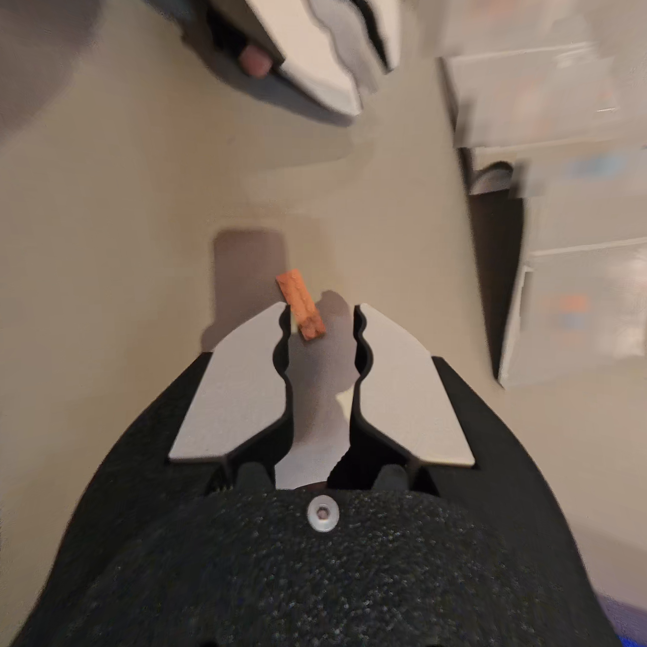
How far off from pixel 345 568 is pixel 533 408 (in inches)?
9.13

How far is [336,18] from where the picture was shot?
192 millimetres

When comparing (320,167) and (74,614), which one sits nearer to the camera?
(74,614)

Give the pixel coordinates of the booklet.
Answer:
(560, 210)

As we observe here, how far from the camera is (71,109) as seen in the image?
6.72 inches

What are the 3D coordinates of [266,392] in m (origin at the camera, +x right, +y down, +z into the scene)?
(-0.017, 0.020, 0.079)

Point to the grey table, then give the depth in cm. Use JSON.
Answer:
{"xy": [122, 245], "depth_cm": 17.4}

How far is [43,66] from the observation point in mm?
169

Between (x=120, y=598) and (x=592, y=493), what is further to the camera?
(x=592, y=493)

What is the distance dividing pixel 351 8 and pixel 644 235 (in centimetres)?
25.4

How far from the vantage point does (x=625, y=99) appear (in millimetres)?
222

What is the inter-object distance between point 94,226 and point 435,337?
24.2 cm

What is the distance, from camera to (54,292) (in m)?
0.169

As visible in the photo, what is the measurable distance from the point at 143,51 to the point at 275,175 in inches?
4.44

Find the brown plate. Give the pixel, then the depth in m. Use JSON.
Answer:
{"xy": [302, 310], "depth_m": 0.187}

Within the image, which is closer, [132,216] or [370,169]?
[132,216]

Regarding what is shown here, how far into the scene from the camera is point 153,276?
17.7cm

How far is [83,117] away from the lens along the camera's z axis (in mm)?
172

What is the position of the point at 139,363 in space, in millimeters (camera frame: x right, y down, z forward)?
(-119, 26, 175)

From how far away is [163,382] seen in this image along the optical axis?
177 millimetres
